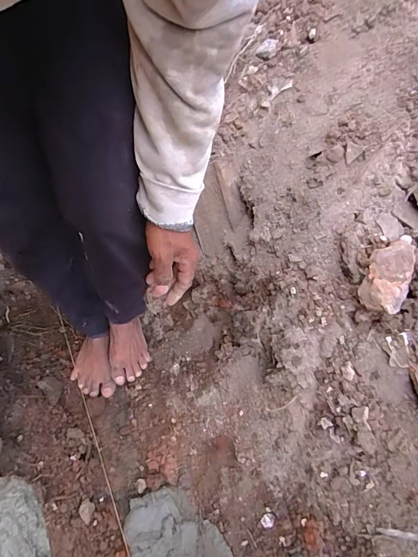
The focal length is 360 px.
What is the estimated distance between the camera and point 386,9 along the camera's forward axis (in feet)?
2.016

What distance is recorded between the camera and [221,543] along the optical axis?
0.631m

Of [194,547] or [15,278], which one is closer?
[194,547]

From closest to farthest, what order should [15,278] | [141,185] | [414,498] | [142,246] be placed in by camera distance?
[141,185]
[142,246]
[414,498]
[15,278]

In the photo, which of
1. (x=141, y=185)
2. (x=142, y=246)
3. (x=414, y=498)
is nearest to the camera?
(x=141, y=185)

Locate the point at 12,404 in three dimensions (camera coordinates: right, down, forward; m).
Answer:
(-0.412, 0.266, 0.714)

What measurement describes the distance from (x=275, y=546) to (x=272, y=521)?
1.48 inches

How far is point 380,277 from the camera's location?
0.559 meters

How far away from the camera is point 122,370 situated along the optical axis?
2.622 ft

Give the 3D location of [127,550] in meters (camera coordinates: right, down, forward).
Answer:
(-0.143, 0.475, 0.600)

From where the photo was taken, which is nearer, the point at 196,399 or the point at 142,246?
the point at 142,246

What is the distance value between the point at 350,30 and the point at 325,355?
55.2 centimetres

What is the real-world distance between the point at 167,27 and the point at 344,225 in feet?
1.348

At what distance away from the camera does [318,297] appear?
2.020 ft

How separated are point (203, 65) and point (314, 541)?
713 mm

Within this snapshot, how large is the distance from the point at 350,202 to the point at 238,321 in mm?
286

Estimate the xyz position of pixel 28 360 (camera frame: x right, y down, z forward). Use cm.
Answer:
(-42.0, 19.2, 79.9)

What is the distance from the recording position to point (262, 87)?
66.7 cm

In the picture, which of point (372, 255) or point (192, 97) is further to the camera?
point (372, 255)

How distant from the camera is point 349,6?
0.638 metres

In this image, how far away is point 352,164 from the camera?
61.5cm

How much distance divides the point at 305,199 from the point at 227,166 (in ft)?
0.534

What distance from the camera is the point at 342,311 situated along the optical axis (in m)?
0.605
